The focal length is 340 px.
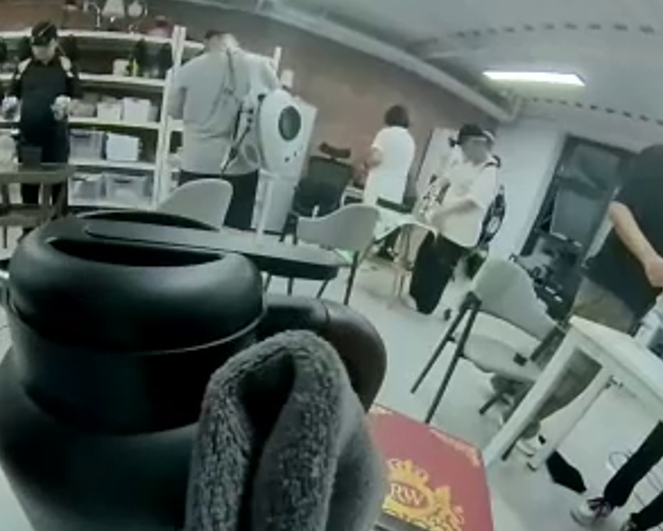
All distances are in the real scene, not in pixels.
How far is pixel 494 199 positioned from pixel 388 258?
5.125 ft

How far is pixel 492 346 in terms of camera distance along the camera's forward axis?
58.69 inches

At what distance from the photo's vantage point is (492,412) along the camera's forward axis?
1791mm

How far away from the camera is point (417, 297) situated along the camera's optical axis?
119.86 inches

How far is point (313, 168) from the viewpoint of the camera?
13.012ft

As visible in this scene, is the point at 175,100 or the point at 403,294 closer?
the point at 175,100

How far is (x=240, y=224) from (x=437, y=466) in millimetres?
2141

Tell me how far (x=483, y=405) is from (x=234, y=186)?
77.02 inches

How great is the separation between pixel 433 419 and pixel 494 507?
1.692ft

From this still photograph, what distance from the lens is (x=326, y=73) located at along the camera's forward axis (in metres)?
4.353

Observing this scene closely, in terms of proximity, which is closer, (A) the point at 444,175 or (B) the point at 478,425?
(B) the point at 478,425

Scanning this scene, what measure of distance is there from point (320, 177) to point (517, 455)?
329.4 centimetres

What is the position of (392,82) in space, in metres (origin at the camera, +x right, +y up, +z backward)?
(0.880, 2.482, -4.717)

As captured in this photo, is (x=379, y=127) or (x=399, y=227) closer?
(x=399, y=227)

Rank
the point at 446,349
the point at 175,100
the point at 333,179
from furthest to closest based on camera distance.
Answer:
the point at 333,179 → the point at 446,349 → the point at 175,100

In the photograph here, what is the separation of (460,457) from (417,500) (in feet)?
0.293

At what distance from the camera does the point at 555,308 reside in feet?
12.955

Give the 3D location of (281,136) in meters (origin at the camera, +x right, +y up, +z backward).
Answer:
(-0.242, 0.689, -1.836)

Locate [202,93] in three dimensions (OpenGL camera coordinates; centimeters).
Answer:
(-65.6, 98.4, -179.9)

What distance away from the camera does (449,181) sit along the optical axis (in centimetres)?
286.0

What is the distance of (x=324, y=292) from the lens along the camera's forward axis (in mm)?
2732

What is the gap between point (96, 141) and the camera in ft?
9.747

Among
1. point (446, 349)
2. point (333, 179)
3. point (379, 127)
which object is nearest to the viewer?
point (446, 349)
